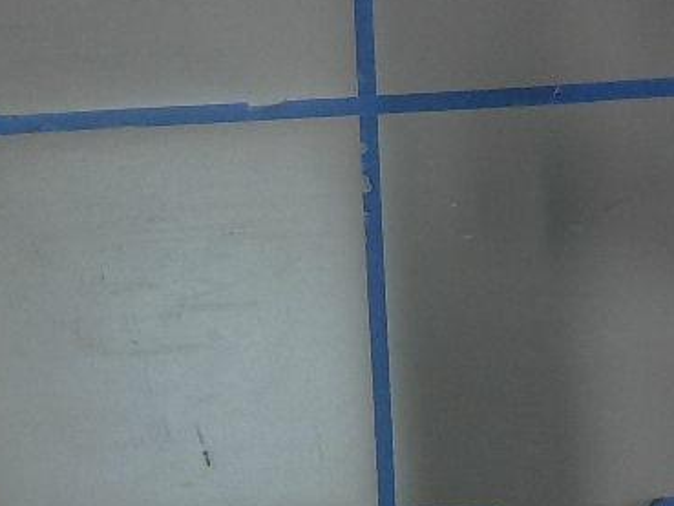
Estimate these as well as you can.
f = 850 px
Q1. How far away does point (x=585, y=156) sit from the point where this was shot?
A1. 45.5cm

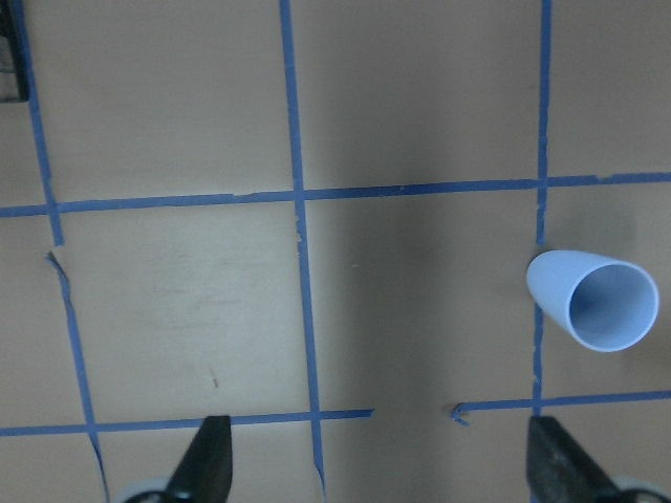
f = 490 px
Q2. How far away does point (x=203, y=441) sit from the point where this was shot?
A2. 12.8cm

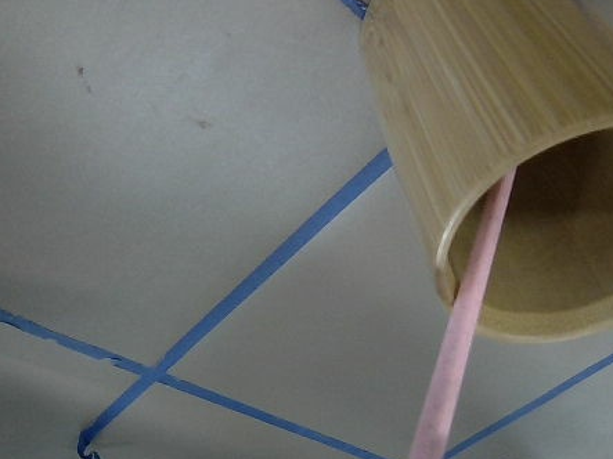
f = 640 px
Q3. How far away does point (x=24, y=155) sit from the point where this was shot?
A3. 28.2cm

